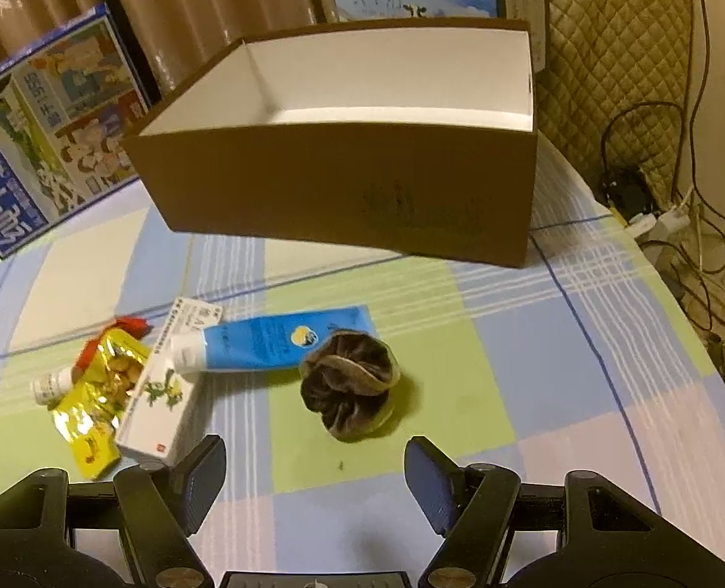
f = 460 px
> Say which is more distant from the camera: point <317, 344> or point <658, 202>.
point <658, 202>
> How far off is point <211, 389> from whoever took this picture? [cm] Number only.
31.5
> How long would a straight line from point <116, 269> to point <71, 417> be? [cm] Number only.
17.8
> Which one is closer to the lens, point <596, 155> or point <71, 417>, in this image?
point <71, 417>
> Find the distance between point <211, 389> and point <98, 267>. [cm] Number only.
23.2
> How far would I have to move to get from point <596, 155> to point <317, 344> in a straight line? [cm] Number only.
71.4
